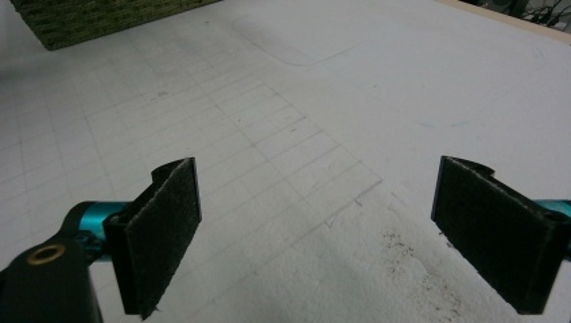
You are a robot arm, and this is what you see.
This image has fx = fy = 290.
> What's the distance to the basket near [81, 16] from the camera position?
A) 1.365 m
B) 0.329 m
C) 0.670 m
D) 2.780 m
B
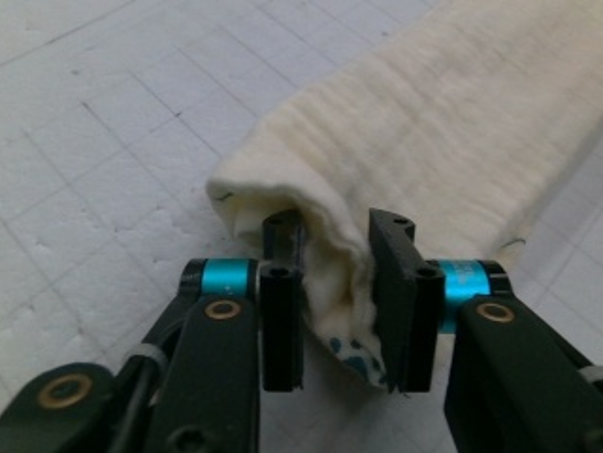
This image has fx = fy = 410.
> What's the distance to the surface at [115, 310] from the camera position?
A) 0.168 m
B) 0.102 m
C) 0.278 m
B
